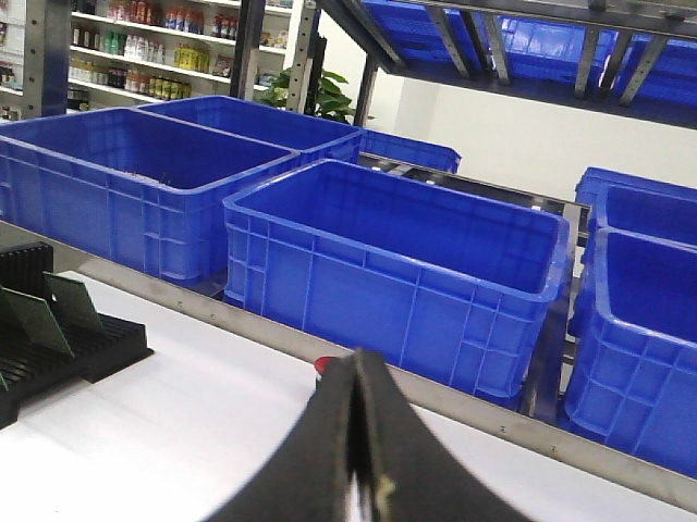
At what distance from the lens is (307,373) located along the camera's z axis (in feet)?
2.22

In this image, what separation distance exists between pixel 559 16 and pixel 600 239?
0.91m

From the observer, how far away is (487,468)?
1.855 ft

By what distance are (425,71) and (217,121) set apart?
4.466 ft

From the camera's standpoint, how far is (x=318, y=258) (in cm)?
66.3

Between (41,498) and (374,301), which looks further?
(374,301)

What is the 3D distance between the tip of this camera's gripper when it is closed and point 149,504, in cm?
40.1

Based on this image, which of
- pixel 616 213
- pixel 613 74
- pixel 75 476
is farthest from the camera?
pixel 613 74

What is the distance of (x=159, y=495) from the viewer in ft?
1.47

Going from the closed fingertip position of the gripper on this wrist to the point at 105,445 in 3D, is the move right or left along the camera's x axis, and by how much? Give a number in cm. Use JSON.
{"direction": "left", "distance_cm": 22.1}

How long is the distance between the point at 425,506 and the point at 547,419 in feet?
2.01

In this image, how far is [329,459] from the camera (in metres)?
0.07

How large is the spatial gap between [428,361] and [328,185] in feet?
1.37

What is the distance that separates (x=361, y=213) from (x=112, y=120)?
0.54 metres

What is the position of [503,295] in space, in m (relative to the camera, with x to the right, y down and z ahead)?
(0.171, 0.050, 0.580)

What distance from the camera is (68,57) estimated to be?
3.329 ft

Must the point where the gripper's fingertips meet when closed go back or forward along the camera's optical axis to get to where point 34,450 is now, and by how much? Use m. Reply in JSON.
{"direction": "forward", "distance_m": 0.352}

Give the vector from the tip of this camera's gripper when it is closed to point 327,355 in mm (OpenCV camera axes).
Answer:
(-26, 106, 580)

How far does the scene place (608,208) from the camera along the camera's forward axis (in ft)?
3.57

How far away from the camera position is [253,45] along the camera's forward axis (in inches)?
60.48

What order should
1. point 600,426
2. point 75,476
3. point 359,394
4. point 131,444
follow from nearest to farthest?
1. point 359,394
2. point 75,476
3. point 131,444
4. point 600,426

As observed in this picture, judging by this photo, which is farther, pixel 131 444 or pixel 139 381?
pixel 139 381

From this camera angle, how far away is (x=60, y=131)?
97.6 centimetres

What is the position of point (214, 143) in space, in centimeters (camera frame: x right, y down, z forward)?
(-25.2, -20.3, 103.3)

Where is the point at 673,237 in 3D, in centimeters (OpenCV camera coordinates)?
(63.8, -2.2, 105.2)

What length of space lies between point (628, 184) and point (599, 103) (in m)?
0.73

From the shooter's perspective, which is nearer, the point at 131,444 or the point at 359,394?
the point at 359,394
